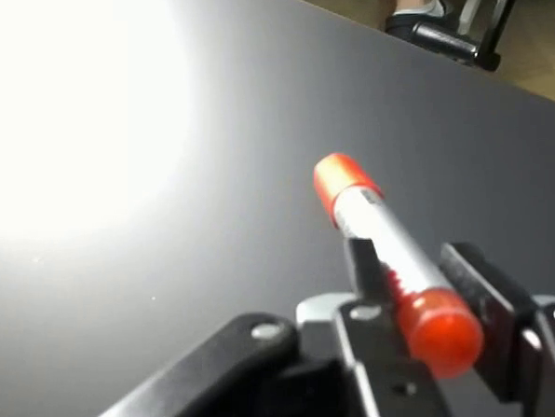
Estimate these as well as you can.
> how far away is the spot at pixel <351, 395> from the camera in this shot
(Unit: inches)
4.3
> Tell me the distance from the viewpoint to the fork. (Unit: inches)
fork not visible
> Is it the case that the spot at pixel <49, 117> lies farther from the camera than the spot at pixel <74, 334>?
yes
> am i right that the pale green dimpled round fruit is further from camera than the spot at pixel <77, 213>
can't see any pale green dimpled round fruit
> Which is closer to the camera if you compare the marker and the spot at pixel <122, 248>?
marker
